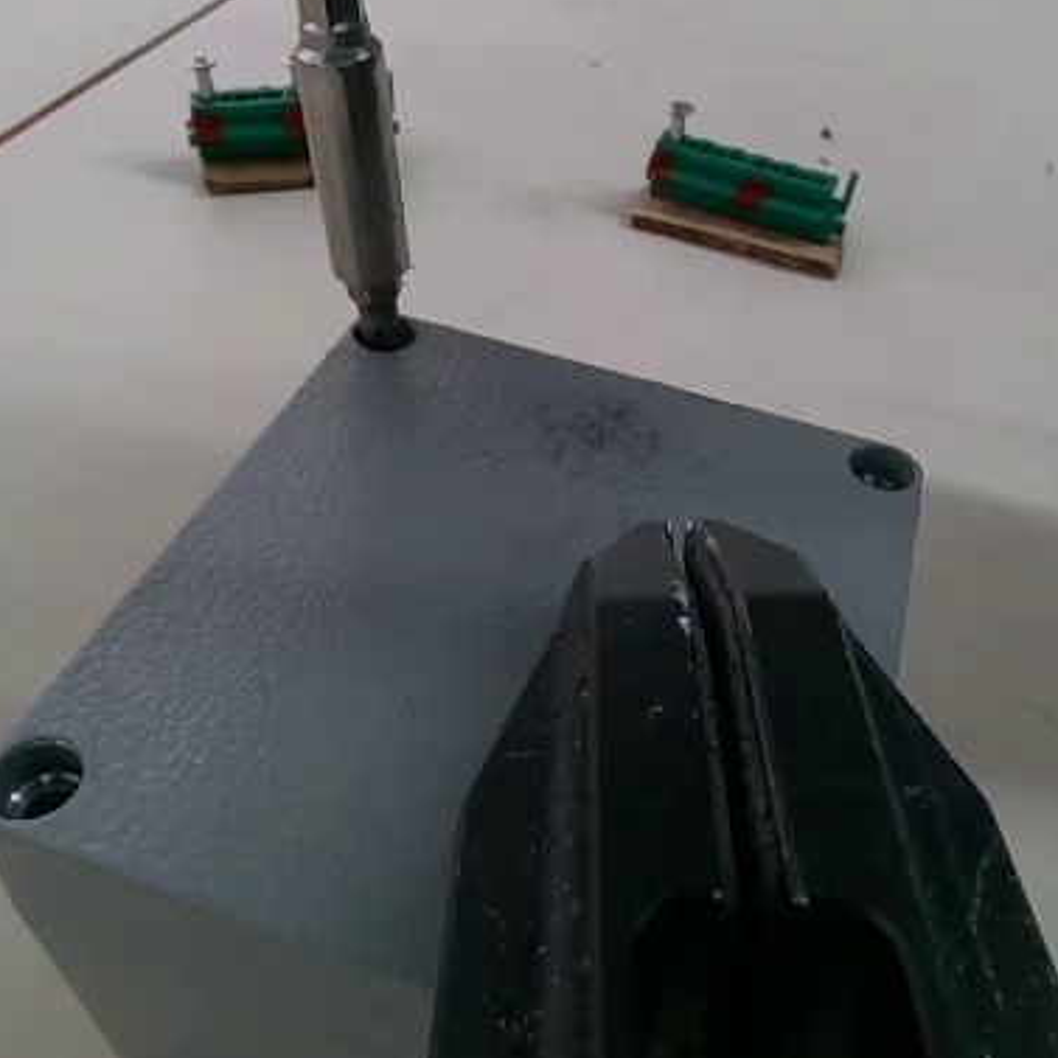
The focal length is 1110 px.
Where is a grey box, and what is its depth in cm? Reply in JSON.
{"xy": [251, 759], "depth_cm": 9.4}
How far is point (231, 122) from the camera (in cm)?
25.1
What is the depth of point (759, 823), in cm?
6.3
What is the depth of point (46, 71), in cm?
28.8
